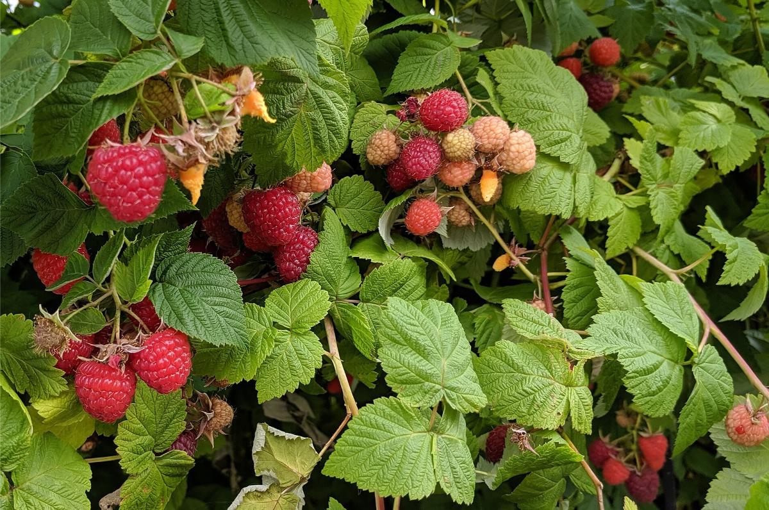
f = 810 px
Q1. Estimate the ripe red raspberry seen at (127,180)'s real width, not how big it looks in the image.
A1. Best guess: 2.4 centimetres.

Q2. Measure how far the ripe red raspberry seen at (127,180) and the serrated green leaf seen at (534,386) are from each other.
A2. approx 17.7 centimetres

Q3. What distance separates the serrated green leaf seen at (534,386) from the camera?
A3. It's roughly 32.6 centimetres from the lens.

